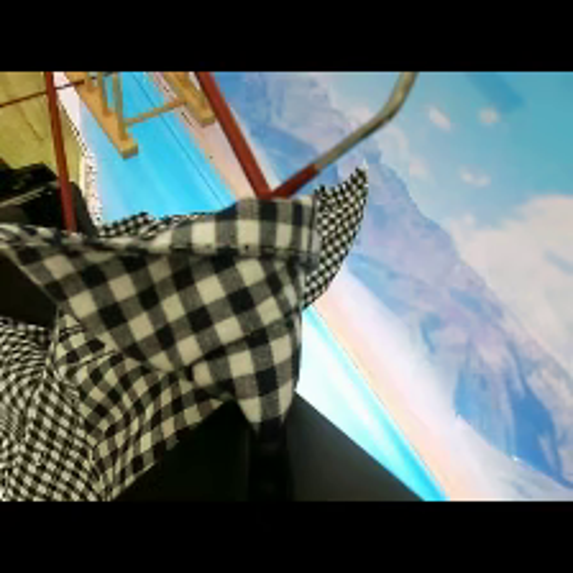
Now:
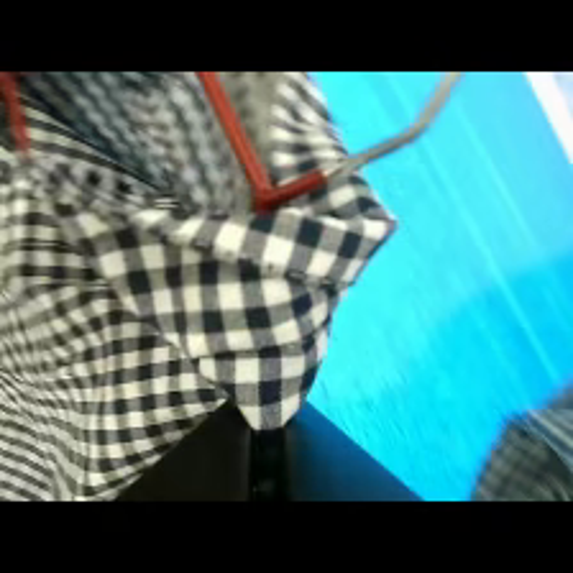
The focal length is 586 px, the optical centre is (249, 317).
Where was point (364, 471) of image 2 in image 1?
on the gripper
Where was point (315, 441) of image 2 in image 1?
on the gripper
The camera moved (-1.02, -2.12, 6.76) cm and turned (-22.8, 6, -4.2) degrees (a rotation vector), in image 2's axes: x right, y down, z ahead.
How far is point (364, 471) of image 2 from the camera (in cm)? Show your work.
Same point in image 1: it moves with the camera, so can't triangulate
Depth ≈ 11.7 cm
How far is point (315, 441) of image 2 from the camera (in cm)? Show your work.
Same point in image 1: it moves with the camera, so can't triangulate
Depth ≈ 13.3 cm
